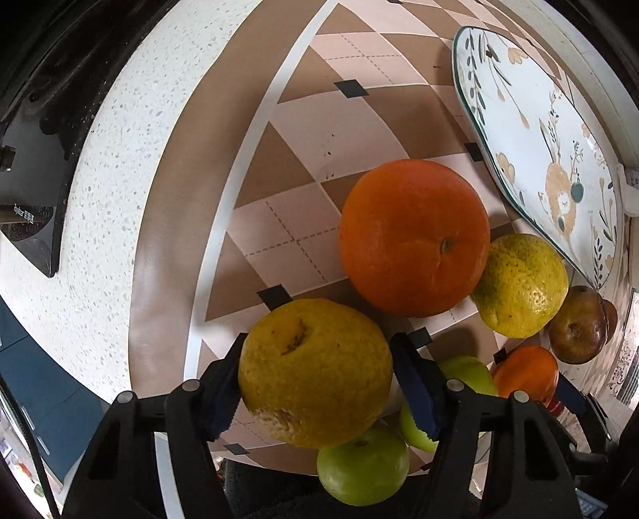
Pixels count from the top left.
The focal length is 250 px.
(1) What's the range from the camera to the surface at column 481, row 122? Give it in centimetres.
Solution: around 8.8 cm
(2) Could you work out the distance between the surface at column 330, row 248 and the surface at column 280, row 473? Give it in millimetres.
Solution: around 150 mm
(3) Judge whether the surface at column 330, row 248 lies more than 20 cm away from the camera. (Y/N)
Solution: N
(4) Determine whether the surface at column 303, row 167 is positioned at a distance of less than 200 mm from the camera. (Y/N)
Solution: Y
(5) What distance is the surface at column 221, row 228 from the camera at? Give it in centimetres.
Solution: around 9.5 cm
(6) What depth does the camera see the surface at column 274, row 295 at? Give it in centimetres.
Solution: around 10.2 cm
